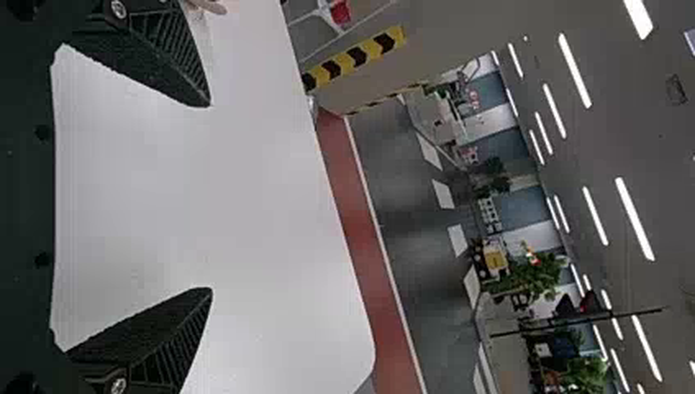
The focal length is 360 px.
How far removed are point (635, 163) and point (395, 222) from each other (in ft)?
11.349

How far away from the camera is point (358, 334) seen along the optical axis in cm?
46.2

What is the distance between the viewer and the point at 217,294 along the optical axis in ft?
0.921

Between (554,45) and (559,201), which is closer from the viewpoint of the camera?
(554,45)

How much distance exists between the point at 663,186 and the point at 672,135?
2.823 ft

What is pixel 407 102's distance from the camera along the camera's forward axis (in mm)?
6910

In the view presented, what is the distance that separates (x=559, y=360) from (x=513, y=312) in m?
4.645

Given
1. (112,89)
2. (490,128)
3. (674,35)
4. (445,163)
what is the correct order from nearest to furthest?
(112,89) < (674,35) < (445,163) < (490,128)

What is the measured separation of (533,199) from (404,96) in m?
9.495

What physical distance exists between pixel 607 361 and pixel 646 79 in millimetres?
10827

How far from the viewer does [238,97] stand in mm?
394

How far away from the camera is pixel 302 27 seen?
2.377m

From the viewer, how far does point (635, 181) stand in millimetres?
4822

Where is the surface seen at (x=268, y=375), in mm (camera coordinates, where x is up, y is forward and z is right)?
(-152, 300, -72)

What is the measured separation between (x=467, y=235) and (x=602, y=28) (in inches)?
232.60

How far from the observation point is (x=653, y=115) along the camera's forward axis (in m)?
3.753

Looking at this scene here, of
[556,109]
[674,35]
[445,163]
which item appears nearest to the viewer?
[674,35]

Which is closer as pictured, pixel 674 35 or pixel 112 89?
pixel 112 89

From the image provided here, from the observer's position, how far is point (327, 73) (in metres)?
2.356

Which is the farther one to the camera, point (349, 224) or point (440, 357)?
point (440, 357)

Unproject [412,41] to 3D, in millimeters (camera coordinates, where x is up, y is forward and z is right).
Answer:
(966, 2232, 374)

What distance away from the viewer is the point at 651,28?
3.210m

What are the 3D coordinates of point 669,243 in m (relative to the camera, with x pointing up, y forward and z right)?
(-0.607, 4.437, 3.983)
